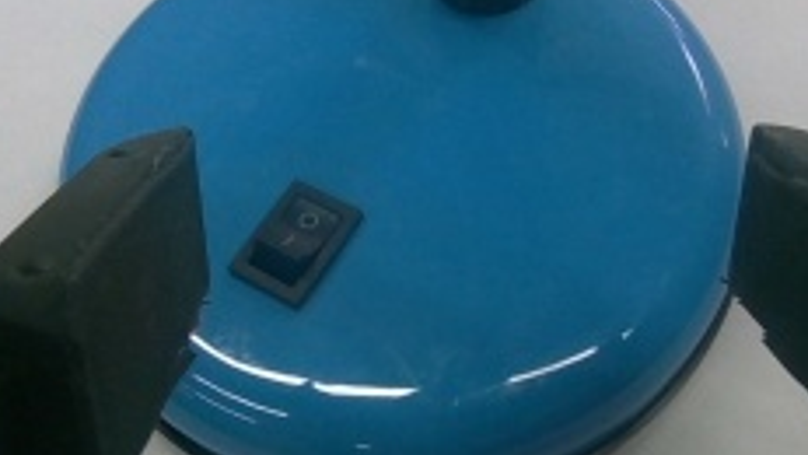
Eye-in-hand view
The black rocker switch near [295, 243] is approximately 15 millimetres in width.
